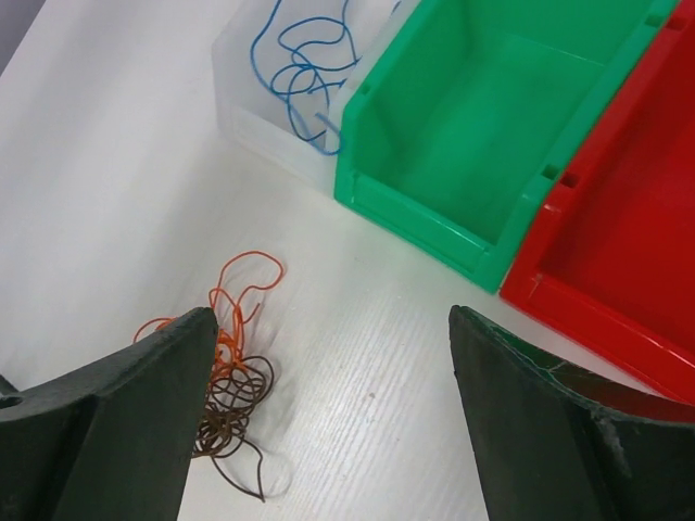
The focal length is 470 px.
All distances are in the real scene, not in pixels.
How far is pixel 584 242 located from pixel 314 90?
8.98 inches

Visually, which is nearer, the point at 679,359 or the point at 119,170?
the point at 679,359

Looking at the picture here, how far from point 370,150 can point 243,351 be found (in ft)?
0.546

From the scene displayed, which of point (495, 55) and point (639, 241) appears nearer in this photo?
point (639, 241)

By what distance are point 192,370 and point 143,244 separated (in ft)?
1.001

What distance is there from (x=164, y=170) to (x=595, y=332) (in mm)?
352

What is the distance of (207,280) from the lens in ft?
1.187

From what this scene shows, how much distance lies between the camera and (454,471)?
27.2 centimetres

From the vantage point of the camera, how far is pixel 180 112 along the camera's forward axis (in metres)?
0.421

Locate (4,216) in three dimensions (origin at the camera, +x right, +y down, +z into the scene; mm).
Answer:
(-348, -45, 464)

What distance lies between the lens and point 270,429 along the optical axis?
314 mm

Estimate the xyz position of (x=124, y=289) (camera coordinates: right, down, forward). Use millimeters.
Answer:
(-188, 24, 388)

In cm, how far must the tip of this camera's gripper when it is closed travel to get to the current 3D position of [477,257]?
13.6

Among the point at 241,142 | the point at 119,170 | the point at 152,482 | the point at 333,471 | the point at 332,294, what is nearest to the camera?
the point at 152,482

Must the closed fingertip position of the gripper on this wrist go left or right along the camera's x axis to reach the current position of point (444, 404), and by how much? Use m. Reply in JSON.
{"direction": "right", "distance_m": 0.064}

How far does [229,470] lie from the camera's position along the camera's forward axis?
12.44 inches

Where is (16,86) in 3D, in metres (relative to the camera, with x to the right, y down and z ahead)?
(-0.373, -0.197, 0.515)

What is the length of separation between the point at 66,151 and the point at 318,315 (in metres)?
0.327

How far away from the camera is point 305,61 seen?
38.3cm

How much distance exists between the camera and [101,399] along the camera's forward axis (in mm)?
76

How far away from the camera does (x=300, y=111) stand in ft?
1.223

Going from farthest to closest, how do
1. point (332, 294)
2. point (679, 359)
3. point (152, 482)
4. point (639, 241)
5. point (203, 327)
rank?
point (332, 294) → point (639, 241) → point (679, 359) → point (203, 327) → point (152, 482)

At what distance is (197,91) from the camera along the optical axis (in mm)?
422

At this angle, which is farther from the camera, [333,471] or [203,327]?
[333,471]

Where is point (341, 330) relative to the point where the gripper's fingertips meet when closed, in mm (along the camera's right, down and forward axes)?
(2, 30, 167)

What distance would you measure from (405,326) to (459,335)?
167 millimetres

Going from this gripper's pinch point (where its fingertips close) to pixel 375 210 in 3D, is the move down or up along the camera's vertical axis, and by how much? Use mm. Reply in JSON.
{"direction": "up", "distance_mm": 49}
